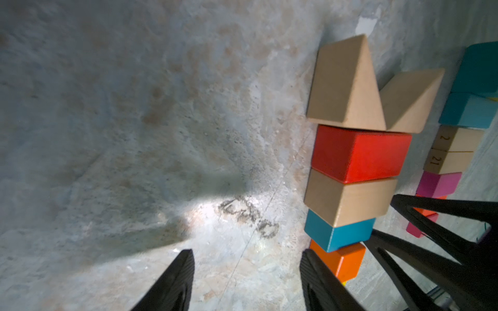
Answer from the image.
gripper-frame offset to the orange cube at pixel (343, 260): right by 7.3 cm, down by 3.4 cm, forward by 2.1 cm
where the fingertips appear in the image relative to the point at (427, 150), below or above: below
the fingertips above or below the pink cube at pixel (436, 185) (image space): below
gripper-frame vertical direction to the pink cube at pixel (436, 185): down
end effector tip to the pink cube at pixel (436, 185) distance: 24.1 cm
